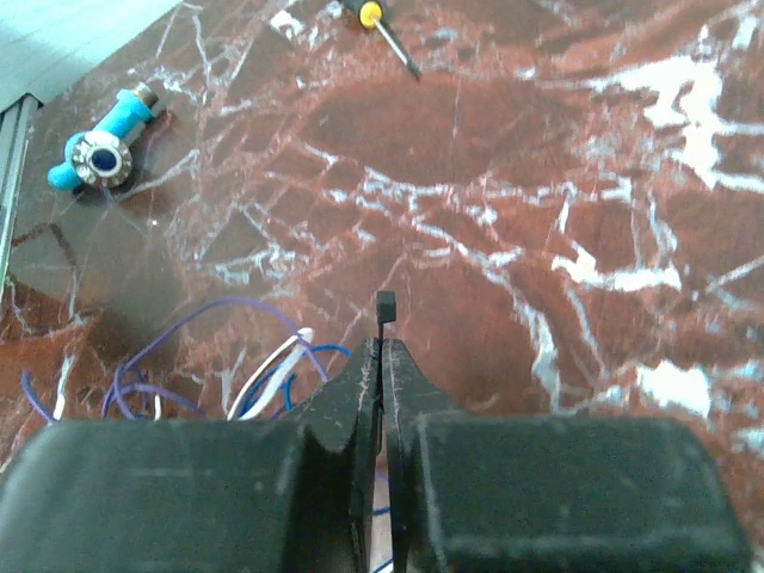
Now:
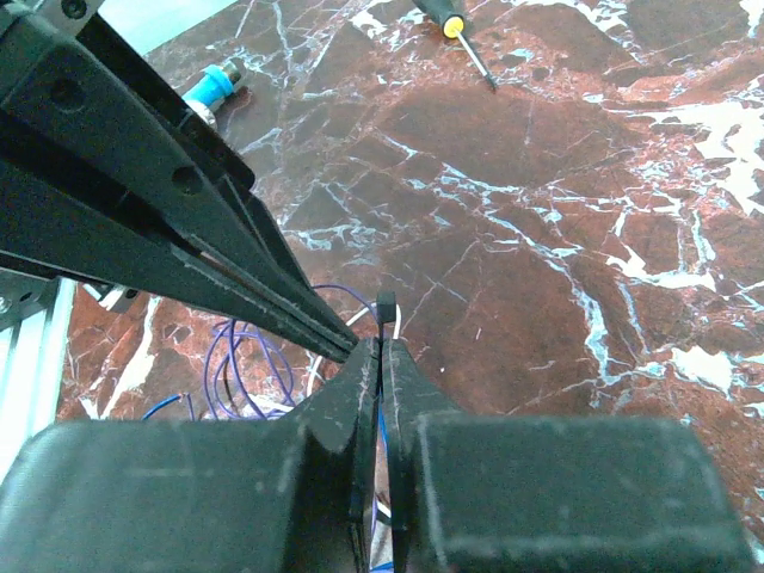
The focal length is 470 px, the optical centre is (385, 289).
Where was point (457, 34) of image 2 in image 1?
[375, 21]
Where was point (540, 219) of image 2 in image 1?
[473, 221]
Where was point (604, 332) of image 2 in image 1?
[554, 353]
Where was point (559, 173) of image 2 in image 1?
[492, 165]
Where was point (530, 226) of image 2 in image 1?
[463, 231]
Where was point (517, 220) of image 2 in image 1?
[448, 225]
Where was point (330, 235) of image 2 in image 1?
[248, 266]
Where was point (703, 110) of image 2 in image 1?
[649, 70]
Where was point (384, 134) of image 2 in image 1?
[304, 142]
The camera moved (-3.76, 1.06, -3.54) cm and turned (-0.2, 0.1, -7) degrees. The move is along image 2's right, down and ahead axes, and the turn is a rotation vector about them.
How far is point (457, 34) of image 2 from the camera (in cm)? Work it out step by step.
In image 1: (375, 21)
Lens distortion: small
With the camera's turn undone = (375, 21) rotated by (0.2, -0.1, 7) degrees = (407, 20)
Parallax in x = 407 - 457 = -50 px
Pixels from centre = 407 - 385 = 22 px
Depth = (focal length * move right - pixels from centre * move ahead) / parallax = (470 * (-3.76) - 22 * (-3.54)) / (-50) = (-1767.2 - (-77.88)) / (-50) = -1689.32 / (-50) = 33.8 cm
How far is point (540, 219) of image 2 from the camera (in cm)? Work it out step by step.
In image 1: (473, 221)
Lens distortion: small
With the camera's turn undone = (473, 221) rotated by (0.2, -0.1, 7) degrees = (480, 231)
Parallax in x = 480 - 540 = -60 px
Pixels from centre = 480 - 385 = 95 px
Depth = (focal length * move right - pixels from centre * move ahead) / parallax = (470 * (-3.76) - 95 * (-3.54)) / (-60) = (-1767.2 - (-336.3)) / (-60) = -1430.9 / (-60) = 23.8 cm
